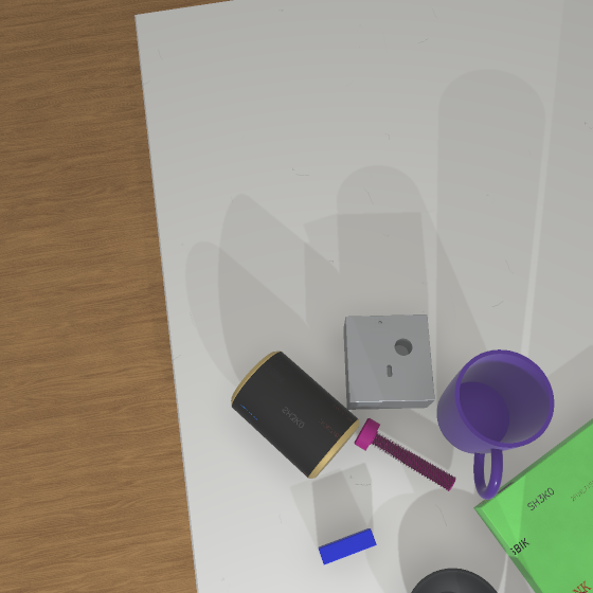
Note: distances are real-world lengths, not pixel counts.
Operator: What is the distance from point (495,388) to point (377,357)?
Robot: 13.3 centimetres
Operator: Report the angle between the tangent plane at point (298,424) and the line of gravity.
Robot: 76°
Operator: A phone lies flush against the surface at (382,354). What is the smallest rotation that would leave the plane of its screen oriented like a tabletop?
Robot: 0°
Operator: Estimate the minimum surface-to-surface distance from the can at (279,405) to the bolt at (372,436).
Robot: 0.3 centimetres
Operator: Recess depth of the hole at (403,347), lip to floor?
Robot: 2.8 centimetres
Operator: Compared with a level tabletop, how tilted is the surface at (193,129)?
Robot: 0°
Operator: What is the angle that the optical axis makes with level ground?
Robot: 71°
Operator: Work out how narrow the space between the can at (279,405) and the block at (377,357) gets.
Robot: 0.6 centimetres
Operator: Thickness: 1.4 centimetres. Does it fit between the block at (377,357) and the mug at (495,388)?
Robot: nope
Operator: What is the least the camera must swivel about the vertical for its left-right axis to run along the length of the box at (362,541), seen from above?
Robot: 19°
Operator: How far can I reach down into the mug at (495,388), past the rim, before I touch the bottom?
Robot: 10.7 centimetres
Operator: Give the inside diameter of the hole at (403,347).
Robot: 1.8 centimetres
